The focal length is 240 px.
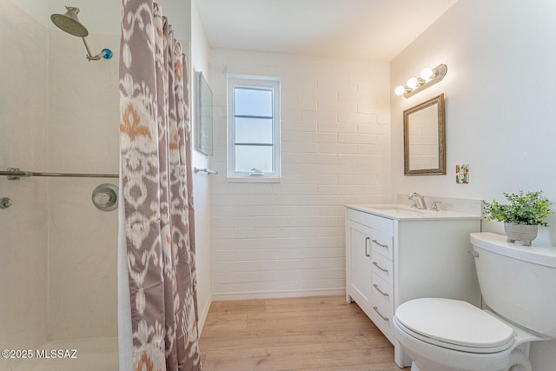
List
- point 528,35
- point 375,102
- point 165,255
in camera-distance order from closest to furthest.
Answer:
point 165,255 < point 528,35 < point 375,102

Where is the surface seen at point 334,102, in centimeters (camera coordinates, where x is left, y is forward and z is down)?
(-54, 225, -78)

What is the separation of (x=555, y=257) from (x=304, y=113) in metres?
1.81

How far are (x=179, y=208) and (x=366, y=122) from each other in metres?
1.89

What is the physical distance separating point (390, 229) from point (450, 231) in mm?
333

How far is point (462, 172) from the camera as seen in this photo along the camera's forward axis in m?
1.56

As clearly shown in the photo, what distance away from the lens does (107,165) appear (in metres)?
1.54

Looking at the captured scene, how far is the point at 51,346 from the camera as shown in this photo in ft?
4.74

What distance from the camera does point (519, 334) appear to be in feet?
3.36

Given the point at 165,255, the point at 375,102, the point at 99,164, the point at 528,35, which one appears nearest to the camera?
the point at 165,255

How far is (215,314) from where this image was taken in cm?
195

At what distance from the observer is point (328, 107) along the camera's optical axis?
2244 millimetres

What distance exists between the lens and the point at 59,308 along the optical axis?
4.88 feet

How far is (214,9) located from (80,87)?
1023 mm

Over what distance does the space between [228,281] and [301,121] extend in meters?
1.63

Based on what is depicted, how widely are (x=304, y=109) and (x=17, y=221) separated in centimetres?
210

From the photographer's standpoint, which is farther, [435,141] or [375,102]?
[375,102]

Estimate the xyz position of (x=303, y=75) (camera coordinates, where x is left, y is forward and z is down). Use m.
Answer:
(-0.24, 2.22, -1.04)

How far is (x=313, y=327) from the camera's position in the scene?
1.76 m

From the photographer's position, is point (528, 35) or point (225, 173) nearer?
point (528, 35)

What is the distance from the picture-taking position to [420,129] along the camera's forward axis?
75.2 inches

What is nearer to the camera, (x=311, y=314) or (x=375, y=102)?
(x=311, y=314)

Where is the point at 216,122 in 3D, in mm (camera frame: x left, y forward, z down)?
(556, 2148, -567)
